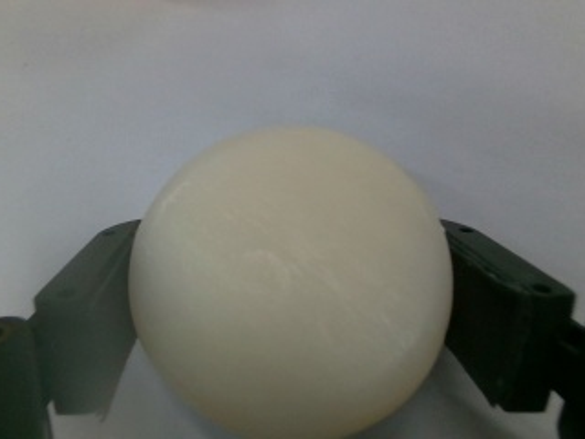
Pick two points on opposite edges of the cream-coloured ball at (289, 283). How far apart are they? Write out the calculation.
Real span: about 6.1 cm
Endpoints: (130, 283), (450, 283)
Span in pixels = 450 - 130 = 320 px
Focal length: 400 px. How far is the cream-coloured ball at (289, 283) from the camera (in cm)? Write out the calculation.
Distance from the camera = focal length * real span / span in pixels = 400 * 6.1 / 320 = 7.6 cm
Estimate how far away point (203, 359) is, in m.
0.07
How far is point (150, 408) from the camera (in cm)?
10.4
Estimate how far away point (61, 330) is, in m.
0.07
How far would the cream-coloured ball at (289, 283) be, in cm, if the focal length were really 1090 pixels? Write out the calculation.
Distance from the camera = focal length * real span / span in pixels = 1090 * 6.1 / 320 = 20.8 cm
